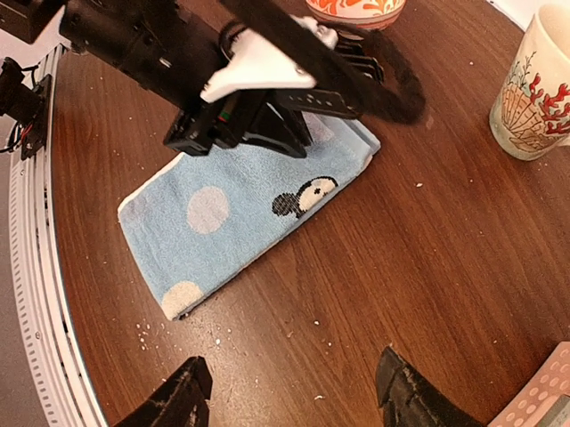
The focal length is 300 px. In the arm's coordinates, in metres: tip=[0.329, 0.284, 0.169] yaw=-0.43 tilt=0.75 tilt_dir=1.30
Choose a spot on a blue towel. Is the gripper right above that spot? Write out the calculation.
Blue towel: at (210, 213)
Going straight down, the gripper lands at: (321, 335)
Offset right in the image ~ -0.097 m
Offset up in the image ~ 0.109 m
Image right, in the arm's axes = (cos(yaw), sin(yaw)) = (cos(-0.43), sin(-0.43)) = (0.909, -0.417)
Image up, in the arm's axes = (-sin(yaw), cos(yaw)) = (0.417, 0.909)
Move = offset right * image right + offset up * image up = -0.097 * (0.909, -0.417) + 0.109 * (0.417, 0.909) = (-0.043, 0.140) m
New position = tip + move = (0.329, 0.284) + (-0.043, 0.140) = (0.286, 0.424) m
Distance to move = sqrt((-0.043)**2 + 0.140**2) = 0.146 m
Lined up (within 0.02 m)? 0.146 >= 0.02, so no
